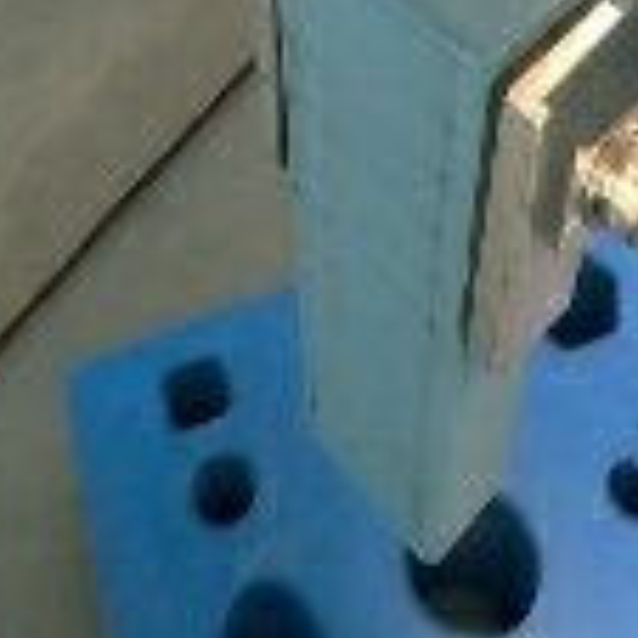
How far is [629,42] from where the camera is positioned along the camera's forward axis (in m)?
0.108

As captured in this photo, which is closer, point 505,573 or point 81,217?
point 505,573

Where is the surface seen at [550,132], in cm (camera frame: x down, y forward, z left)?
(-1.7, 10.8, -2.8)

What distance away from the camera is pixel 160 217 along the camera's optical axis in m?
0.432

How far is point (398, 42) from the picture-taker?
4.65 inches

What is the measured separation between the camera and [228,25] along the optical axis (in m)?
0.476

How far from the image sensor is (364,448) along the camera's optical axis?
0.603 ft

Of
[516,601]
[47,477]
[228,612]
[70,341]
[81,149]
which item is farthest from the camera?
[81,149]

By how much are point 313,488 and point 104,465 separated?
0.070 m

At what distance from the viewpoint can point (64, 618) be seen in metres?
0.323

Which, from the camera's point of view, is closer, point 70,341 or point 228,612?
point 228,612

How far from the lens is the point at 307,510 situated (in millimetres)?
286

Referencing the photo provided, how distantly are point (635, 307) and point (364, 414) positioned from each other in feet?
0.618

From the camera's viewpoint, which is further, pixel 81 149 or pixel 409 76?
pixel 81 149

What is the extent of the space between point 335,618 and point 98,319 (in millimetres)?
183

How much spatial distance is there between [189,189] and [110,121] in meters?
0.044

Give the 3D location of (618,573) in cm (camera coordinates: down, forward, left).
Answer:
(6.0, 27.1, -9.4)

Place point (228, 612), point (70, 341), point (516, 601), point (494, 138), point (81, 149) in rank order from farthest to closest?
point (81, 149)
point (70, 341)
point (516, 601)
point (228, 612)
point (494, 138)

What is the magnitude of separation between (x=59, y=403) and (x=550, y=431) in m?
0.203

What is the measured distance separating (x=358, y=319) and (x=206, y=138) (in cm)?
31.7

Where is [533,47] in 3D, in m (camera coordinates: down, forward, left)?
(-0.025, 0.111, -0.027)

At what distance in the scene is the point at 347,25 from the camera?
12.5 cm

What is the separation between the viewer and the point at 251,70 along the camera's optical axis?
0.490 meters
